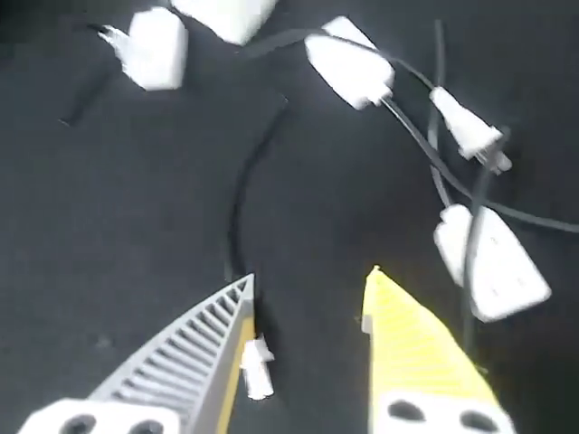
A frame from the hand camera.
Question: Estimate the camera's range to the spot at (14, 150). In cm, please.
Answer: 28.0 centimetres

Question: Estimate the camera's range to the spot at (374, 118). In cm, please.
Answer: 23.3 centimetres

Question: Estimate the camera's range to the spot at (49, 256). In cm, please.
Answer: 25.5 centimetres

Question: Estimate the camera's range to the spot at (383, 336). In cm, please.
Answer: 8.8 centimetres

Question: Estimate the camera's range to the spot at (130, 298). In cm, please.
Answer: 23.7 centimetres

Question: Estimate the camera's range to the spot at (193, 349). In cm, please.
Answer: 9.0 centimetres

